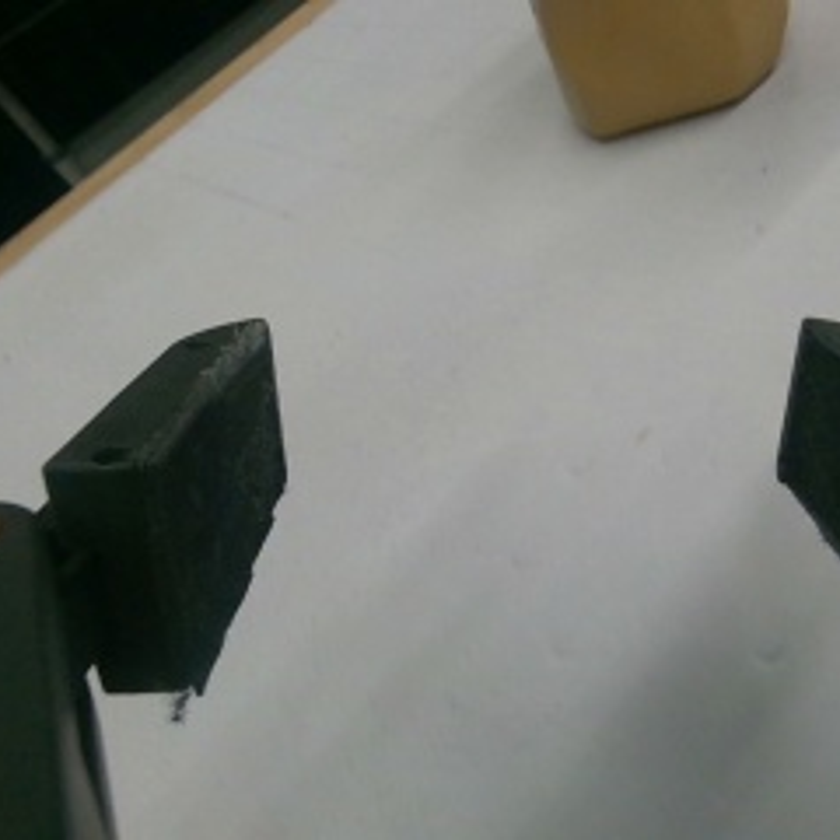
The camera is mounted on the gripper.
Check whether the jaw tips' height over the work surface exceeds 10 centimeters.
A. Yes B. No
B
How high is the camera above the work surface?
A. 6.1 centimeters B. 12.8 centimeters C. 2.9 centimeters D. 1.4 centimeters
B
